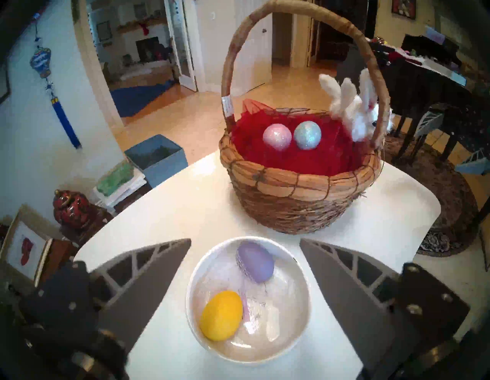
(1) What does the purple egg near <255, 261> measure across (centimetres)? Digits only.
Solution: 5.4
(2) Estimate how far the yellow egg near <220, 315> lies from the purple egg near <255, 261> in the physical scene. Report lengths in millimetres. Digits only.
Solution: 69
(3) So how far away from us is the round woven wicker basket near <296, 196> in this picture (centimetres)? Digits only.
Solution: 20.8
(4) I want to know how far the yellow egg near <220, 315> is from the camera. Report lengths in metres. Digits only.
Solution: 0.178
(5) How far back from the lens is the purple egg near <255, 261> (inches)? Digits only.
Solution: 8.6
